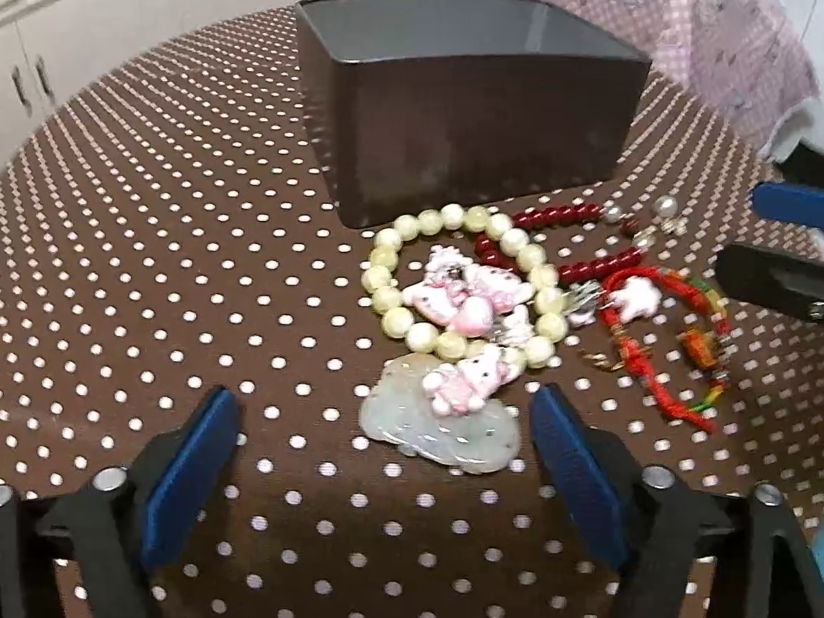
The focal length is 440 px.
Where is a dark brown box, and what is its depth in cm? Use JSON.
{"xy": [435, 101], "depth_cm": 13.4}
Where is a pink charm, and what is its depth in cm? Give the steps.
Location: (474, 318)
Edge pixels: (463, 335), (487, 299)
Size in the image = √((487 − 463)² + (335 − 299)²) = 43 px
Actual size ≈ 1.3 cm
Depth = focal length × actual size / size in the image = 440 × 1.3 / 43 = 13.3 cm
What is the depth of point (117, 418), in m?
0.11
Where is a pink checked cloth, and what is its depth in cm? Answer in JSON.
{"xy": [721, 41], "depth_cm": 60.6}
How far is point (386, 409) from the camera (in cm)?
11.1
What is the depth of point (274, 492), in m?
0.10
